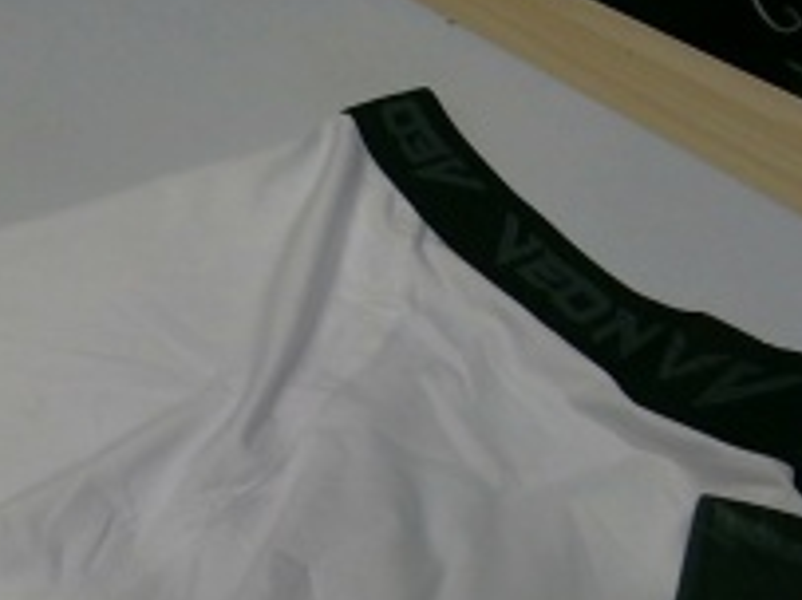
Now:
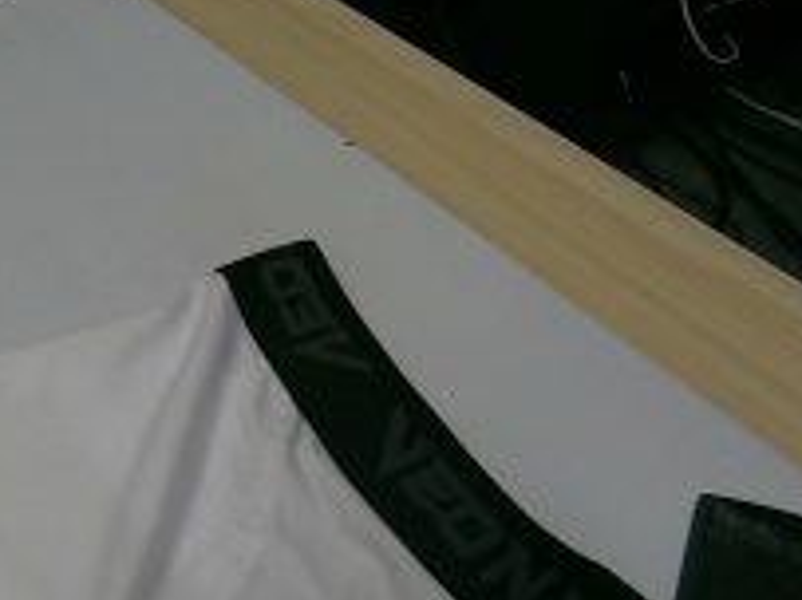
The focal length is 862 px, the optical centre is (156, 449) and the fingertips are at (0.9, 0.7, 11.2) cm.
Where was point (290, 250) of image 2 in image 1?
[408, 96]
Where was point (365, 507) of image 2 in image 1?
[488, 284]
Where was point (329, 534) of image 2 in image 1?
[457, 306]
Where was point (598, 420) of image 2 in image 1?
[691, 224]
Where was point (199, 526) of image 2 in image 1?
[341, 303]
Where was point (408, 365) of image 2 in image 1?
[517, 183]
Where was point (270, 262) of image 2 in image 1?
[390, 105]
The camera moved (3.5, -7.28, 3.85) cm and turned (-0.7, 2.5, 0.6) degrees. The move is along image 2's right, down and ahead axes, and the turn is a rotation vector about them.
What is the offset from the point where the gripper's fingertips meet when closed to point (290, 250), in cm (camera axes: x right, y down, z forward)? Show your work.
Match in image 1: (408, 96)
Lens distortion: small
Corrected for the turn = (408, 96) rotated by (0.7, -2.5, -0.6) degrees = (365, 85)
Disparity in y = 85 - 250 = -165 px
Pixels from centre = 85 - 449 = -364 px
Depth = (focal length × move down - pixels from centre × move ahead) / disparity = (862 × (-7.28) - (-364) × 3.85) / (-165) = (-6275.36 - (-1401.4)) / (-165) = -4873.96 / (-165) = 29.5 cm
Right of the camera = (x - centre x) × depth / focal length = (290 - 156) × 29.5 / 862 = 4.6 cm
Down from the camera = (y - centre y) × depth / focal length = (250 - 449) × 29.5 / 862 = -6.8 cm
Offset = (right, down, depth) - fingertips = (4.6, -6.8, 29.5) - (0.9, 0.7, 11.2) = (3.7, -7.5, 18.3) cm
Would the fingertips close on that exact spot? no
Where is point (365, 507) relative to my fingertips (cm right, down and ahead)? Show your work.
Match in image 1: (488, 284)
Lens distortion: small
Corrected for the turn = (488, 284) rotated by (0.7, -2.5, -0.6) degrees = (444, 272)
Disparity in y = 272 - 507 = -235 px
Pixels from centre = 272 - 449 = -177 px
Depth = (focal length × move down - pixels from centre × move ahead) / disparity = (862 × (-7.28) - (-177) × 3.85) / (-235) = (-6275.36 - (-681.45)) / (-235) = -5593.91 / (-235) = 23.8 cm
Right of the camera = (x - centre x) × depth / focal length = (365 - 156) × 23.8 / 862 = 5.8 cm
Down from the camera = (y - centre y) × depth / focal length = (507 - 449) × 23.8 / 862 = 1.6 cm
Offset = (right, down, depth) - fingertips = (5.8, 1.6, 23.8) - (0.9, 0.7, 11.2) = (4.9, 0.9, 12.6) cm
Would the fingertips close on that exact spot? no
